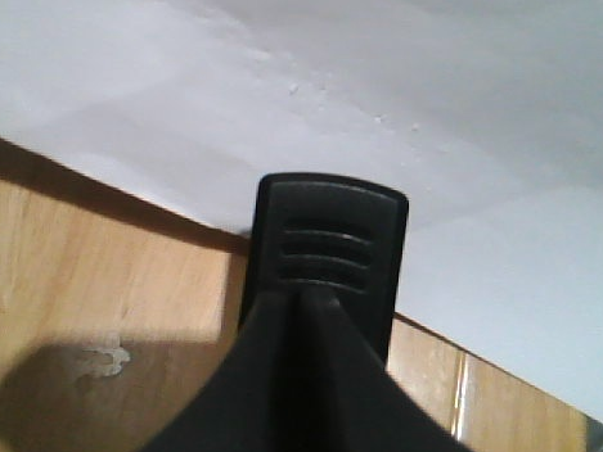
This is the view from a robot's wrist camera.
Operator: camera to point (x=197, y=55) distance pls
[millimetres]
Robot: 233 millimetres.
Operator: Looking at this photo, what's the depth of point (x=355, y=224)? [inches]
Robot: 5.0 inches.
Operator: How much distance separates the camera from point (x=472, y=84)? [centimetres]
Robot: 23.3 centimetres.
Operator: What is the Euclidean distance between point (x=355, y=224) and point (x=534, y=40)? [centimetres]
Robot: 15.2 centimetres.
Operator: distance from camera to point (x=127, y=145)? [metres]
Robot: 0.223 metres.
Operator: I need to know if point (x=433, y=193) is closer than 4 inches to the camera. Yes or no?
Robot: No.
